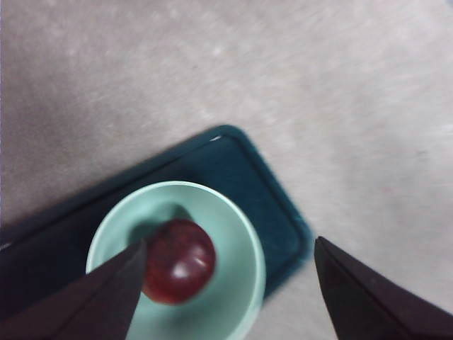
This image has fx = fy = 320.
> Quick one: fingertip distance to the bowl near <241, 277> (millimetres)?
141
